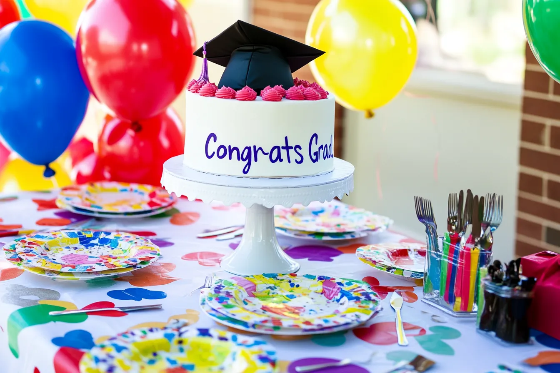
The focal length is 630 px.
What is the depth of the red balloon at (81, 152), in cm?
220.7
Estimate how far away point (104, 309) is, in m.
1.041
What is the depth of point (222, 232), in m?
1.548
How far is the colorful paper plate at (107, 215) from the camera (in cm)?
164.1
